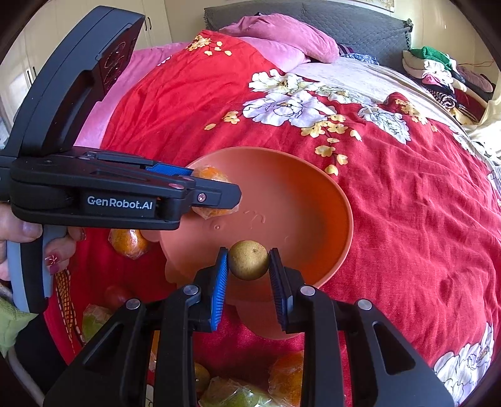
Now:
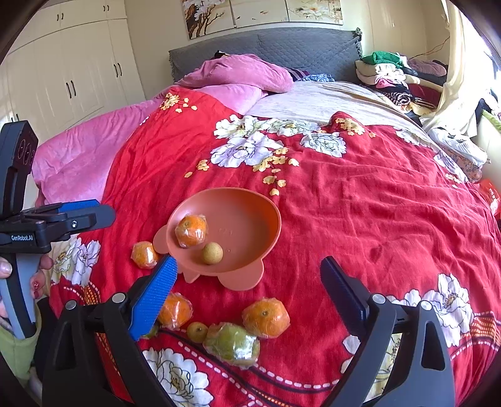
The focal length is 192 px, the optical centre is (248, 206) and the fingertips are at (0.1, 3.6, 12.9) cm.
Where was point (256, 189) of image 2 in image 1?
[306, 160]
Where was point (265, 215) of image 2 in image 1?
[321, 202]
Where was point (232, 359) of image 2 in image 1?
out of view
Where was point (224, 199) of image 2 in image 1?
[257, 165]
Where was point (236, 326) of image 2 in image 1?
[257, 394]
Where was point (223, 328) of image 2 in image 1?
[235, 395]
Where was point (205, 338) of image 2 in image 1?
[203, 395]
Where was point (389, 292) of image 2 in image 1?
[452, 347]
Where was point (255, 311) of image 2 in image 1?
[294, 380]
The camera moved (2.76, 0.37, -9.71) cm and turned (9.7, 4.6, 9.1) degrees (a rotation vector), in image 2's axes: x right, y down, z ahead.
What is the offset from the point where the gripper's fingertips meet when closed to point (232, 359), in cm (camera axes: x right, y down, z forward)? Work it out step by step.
Same point in image 1: out of view, so can't triangulate
Depth by eye: about 12.1 cm
Right of the camera: about -1.3 cm
Down from the camera: about 12.6 cm
From the fingertips = (right, down, depth) - fingertips = (-1.3, 12.6, 12.1) - (0.1, 3.6, 12.9) = (-1.4, 9.0, -0.8) cm
If I closed now, would that point be between the fingertips? no
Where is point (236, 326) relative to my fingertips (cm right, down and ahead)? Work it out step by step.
Same point in image 1: (257, 394)
Lens distortion: too large to triangulate
Depth by eye: about 14.8 cm
Right of the camera: about -1.1 cm
Down from the camera: about 10.8 cm
From the fingertips = (right, down, depth) - fingertips = (-1.1, 10.8, 14.8) - (0.1, 3.6, 12.9) = (-1.2, 7.2, 1.9) cm
If I closed now, would that point be between the fingertips? no
